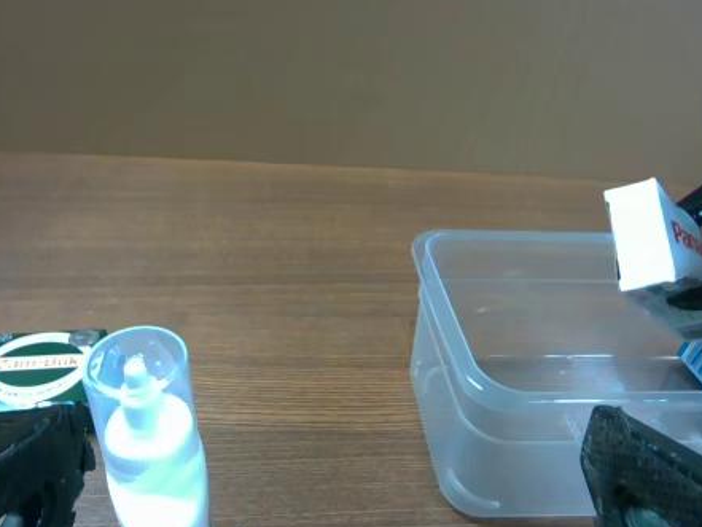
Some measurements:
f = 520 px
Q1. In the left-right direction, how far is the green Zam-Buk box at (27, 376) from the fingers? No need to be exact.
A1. 0.17 m to the left, roughly.

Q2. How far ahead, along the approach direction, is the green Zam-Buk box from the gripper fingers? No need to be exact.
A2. 0.15 m in the pointing direction.

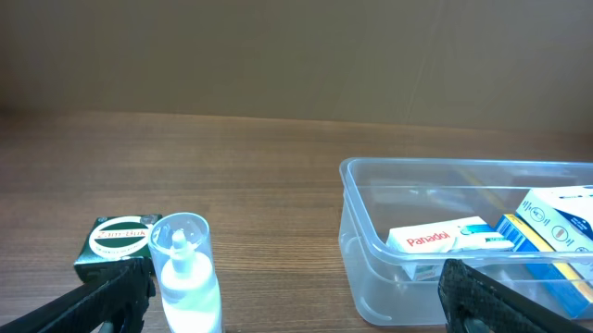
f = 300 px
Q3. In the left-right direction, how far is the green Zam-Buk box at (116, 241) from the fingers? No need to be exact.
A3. 0.17 m to the left, roughly.

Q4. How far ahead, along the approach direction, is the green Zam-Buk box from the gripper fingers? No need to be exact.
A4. 0.15 m in the pointing direction.

